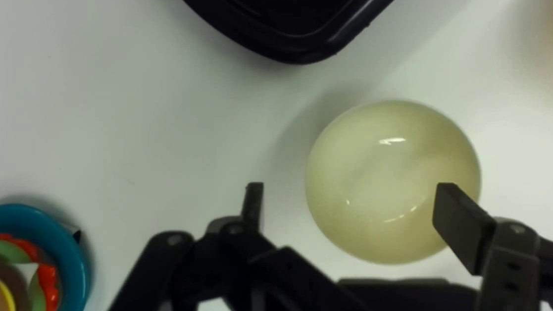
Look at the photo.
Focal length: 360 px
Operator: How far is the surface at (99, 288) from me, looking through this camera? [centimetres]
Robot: Around 25.5 centimetres
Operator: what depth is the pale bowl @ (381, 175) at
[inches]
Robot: Around 8.0 inches
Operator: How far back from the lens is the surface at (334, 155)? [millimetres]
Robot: Around 204 millimetres
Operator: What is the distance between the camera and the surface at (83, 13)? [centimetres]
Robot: Around 22.6 centimetres
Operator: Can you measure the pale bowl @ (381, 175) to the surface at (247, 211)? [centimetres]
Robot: Around 9.8 centimetres
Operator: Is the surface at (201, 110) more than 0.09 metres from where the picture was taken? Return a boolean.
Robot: True
